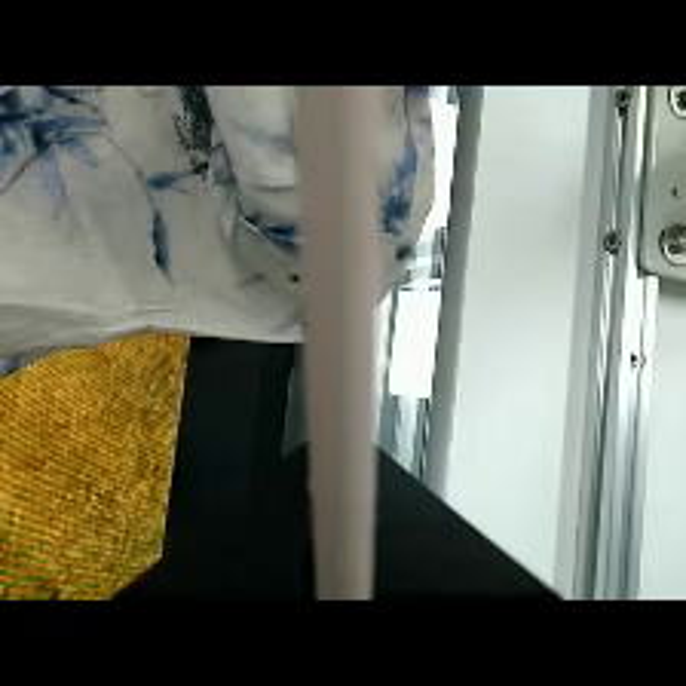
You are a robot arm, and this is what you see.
Operator: Point [598, 280] from point [473, 289], distance, in inches?
Robot: approx. 2.8 in
Operator: Kindly provide the distance between point [93, 439] and point [445, 255]. I need it in inches.
Robot: approx. 6.4 in
Operator: What is the depth value of point [93, 439], in inches?
Robot: approx. 9.9 in
Operator: Out of point [114, 491] and point [519, 136], which is closer in?
Robot: point [114, 491]
Operator: point [445, 255] further from lens than point [65, 470]
(Y/N)
Robot: Y
